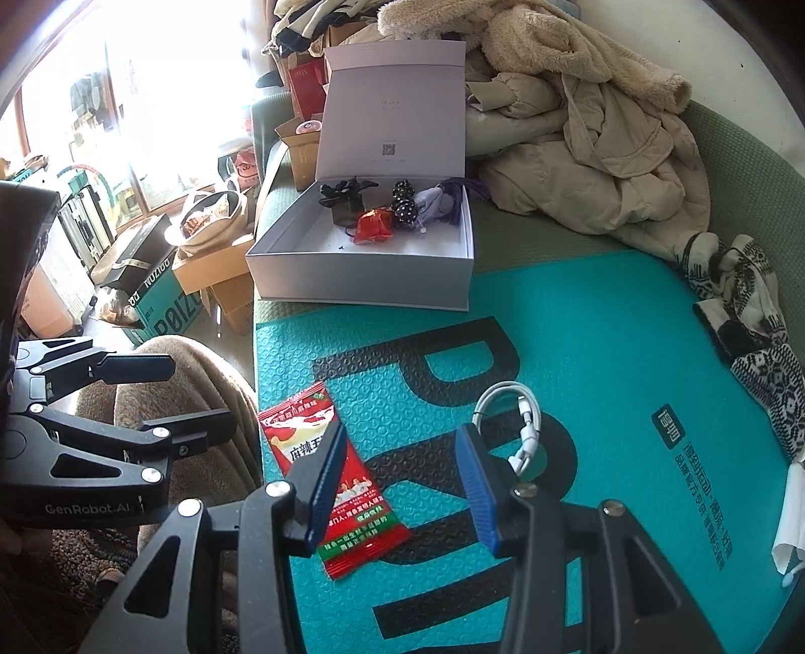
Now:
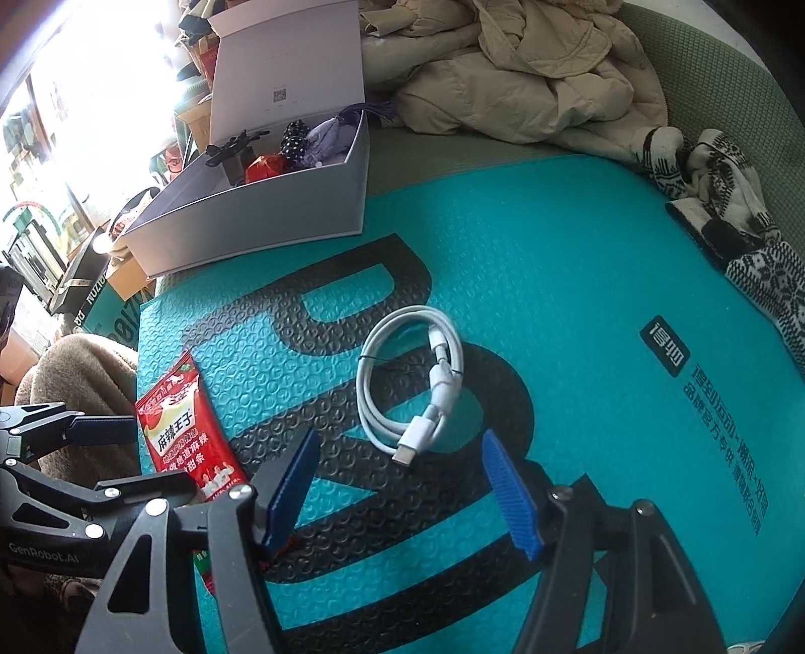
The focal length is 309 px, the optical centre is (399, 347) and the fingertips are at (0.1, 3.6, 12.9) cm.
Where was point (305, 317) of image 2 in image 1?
[429, 374]
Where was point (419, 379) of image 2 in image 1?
[510, 432]
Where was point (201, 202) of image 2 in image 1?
[339, 255]
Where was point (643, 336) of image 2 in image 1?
[653, 418]
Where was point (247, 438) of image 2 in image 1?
[384, 459]
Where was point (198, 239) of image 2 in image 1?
[327, 283]
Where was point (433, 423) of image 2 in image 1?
[522, 462]
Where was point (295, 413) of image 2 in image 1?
[424, 445]
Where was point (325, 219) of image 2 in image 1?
[443, 295]
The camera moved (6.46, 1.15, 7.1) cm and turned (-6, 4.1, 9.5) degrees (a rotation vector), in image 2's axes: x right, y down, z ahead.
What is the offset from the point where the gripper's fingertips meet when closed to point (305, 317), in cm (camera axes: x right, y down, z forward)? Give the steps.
Match in image 1: (429, 374)
Lens distortion: small
Without the rotation = (429, 374) rotated by (6, -4.1, -9.5) degrees = (408, 338)
Parallax in x = 408 − 305 = 103 px
Pixels from centre = 408 − 399 = 9 px
Depth = (focal length × move right − pixels from centre × move ahead) / parallax = (309 × 6.46 − 9 × 7.1) / 103 = (1996.14 − 63.9) / 103 = 1932.24 / 103 = 18.8 cm
Right of the camera ≈ -5.9 cm
Down from the camera ≈ -1.9 cm
From the fingertips = (right, down, depth) − fingertips = (-5.9, -1.9, 18.8) − (0.1, 3.6, 12.9) = (-6.0, -5.5, 5.9) cm
Between the fingers? no
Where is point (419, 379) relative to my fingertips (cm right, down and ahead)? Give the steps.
Match in image 1: (510, 432)
Lens distortion: too large to triangulate
Estimated depth ≈ 15.5 cm
Right of the camera = (x − centre x) × depth / focal length = (419 − 399) × 15.5 / 309 = 1.0 cm
Down from the camera = (y − centre y) × depth / focal length = (379 − 347) × 15.5 / 309 = 1.6 cm
From the fingertips = (right, down, depth) − fingertips = (1.0, 1.6, 15.5) − (0.1, 3.6, 12.9) = (0.9, -2.0, 2.6) cm
Between the fingers? no
